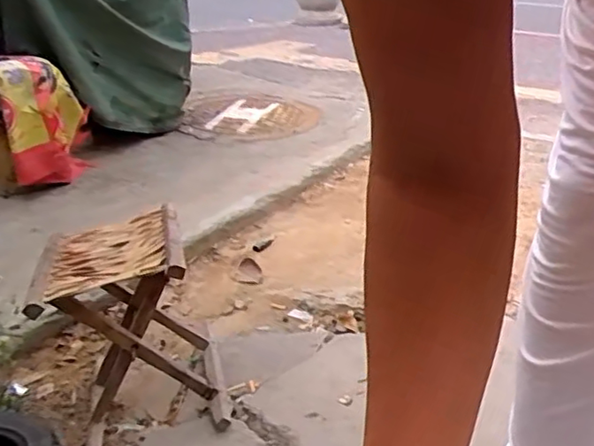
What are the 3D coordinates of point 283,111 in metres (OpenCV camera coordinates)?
(-0.058, -0.490, 2.660)

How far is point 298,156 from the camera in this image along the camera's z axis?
7.366ft

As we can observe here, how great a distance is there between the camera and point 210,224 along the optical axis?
1664 millimetres

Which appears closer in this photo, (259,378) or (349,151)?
(259,378)

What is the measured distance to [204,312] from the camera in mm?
1360

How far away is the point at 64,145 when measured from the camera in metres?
1.809

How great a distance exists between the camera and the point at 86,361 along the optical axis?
1193 mm

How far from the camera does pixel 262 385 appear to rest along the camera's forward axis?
1103 millimetres

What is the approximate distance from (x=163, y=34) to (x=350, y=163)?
82.3 cm

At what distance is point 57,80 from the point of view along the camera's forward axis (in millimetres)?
1842

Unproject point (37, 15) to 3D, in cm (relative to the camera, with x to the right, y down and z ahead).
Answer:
(-87.5, -70.1, 210.0)

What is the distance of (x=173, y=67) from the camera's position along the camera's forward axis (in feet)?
7.239

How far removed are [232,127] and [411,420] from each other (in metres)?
2.229

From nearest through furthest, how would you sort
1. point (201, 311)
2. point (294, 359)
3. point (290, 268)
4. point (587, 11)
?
1. point (587, 11)
2. point (294, 359)
3. point (201, 311)
4. point (290, 268)

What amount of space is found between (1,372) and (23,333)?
0.351 ft

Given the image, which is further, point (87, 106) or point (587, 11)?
point (87, 106)

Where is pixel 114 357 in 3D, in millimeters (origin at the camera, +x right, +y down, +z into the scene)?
(-328, 244, 1103)

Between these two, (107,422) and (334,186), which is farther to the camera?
(334,186)

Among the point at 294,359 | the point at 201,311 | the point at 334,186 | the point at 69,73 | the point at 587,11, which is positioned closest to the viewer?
the point at 587,11

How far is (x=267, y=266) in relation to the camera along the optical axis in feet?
5.045

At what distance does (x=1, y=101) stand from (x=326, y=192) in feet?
3.085

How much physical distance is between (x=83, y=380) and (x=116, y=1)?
4.447 ft

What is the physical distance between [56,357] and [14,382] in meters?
0.101
